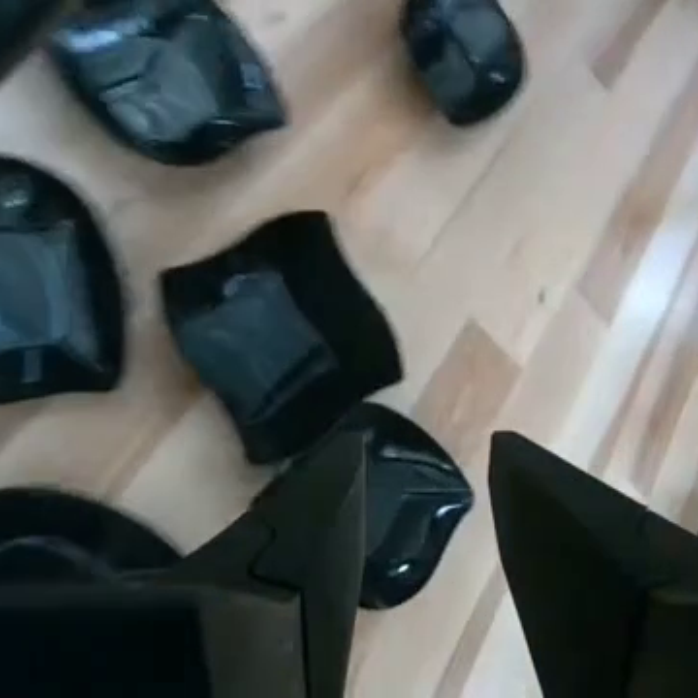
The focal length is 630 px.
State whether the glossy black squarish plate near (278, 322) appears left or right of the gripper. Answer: The glossy black squarish plate near (278, 322)? left.
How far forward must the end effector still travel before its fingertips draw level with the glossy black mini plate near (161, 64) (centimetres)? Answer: Something like 19.4 centimetres.
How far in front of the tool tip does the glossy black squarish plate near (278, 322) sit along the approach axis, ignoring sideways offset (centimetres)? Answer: Around 17.7 centimetres to go.
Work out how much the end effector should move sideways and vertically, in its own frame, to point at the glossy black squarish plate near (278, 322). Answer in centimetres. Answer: The gripper should go 5.5 centimetres left and 2.8 centimetres down.
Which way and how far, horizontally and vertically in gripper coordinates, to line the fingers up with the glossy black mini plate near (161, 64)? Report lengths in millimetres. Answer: To line the gripper up with the glossy black mini plate near (161, 64) in its own frame, it should move 101 millimetres left and 81 millimetres up.
